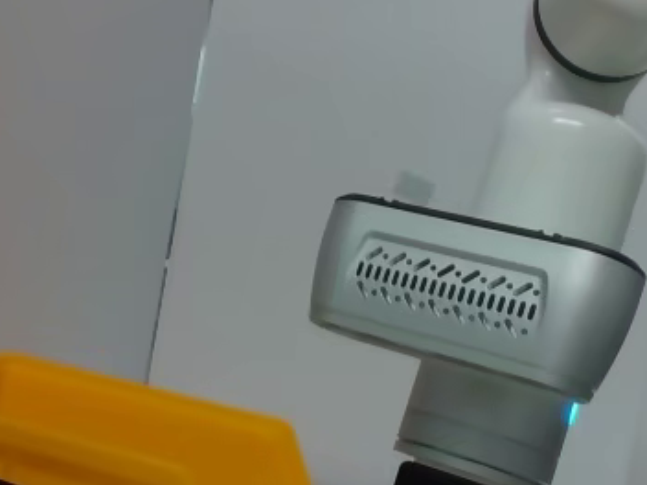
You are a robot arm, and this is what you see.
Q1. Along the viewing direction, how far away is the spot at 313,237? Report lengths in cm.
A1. approximately 91.7 centimeters

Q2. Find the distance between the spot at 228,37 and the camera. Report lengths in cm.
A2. approximately 93.2 centimeters

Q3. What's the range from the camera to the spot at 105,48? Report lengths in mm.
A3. approximately 799 millimeters

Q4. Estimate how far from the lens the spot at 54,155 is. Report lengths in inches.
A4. approximately 29.9 inches

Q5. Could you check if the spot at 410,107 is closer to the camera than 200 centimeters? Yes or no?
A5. yes

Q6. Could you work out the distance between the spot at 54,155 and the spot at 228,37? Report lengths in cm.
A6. approximately 23.0 centimeters

